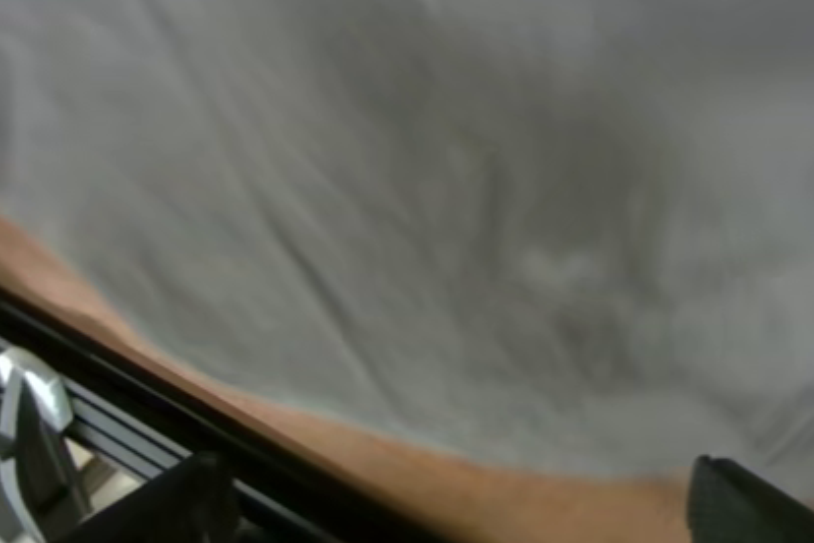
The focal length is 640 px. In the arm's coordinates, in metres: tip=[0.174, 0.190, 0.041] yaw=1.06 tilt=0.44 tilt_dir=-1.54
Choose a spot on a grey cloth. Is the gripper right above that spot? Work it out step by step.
Grey cloth: pixel (588, 185)
Going straight down, the gripper lands at: (559, 273)
Error right in the image ≈ 0.003 m
Error up in the image ≈ 0.023 m
Image right, in the arm's axes = (cos(yaw), sin(yaw)) = (cos(1.06), sin(1.06)) = (0.489, 0.872)
Image up, in the arm's axes = (-sin(yaw), cos(yaw)) = (-0.872, 0.489)
Move = error right × image right + error up × image up = 0.003 × (0.489, 0.872) + 0.023 × (-0.872, 0.489) = (-0.019, 0.014) m
Target = tip + move = (0.174, 0.190) + (-0.019, 0.014) = (0.155, 0.204) m
Distance to move = √((-0.019)² + 0.014²) = 0.024 m
Lined up (within 0.02 m)? 0.024 ≥ 0.02, so no
